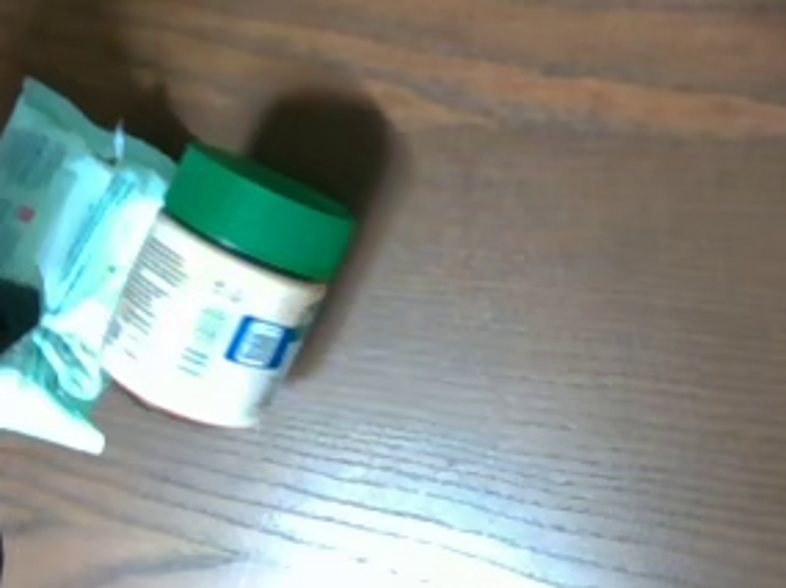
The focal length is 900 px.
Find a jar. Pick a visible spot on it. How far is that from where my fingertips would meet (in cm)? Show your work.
Where the fingertips would meet: pixel (425, 535), depth ≈ 9.5 cm
Jar: pixel (249, 238), depth ≈ 29.5 cm
Forward = object depth - fingertip depth = 29.5 - 9.5 = 20.0 cm
Right of the fingertips ≈ -5.8 cm
Down from the fingertips ≈ -2.4 cm
Straight-line distance = sqrt(forward^2 + right^2 + down^2) = sqrt(20.0^2 + (-5.8)^2 + (-2.4)^2) = 21.0 cm
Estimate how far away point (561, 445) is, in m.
0.33
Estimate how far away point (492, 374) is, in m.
0.34
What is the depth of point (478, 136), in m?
0.34
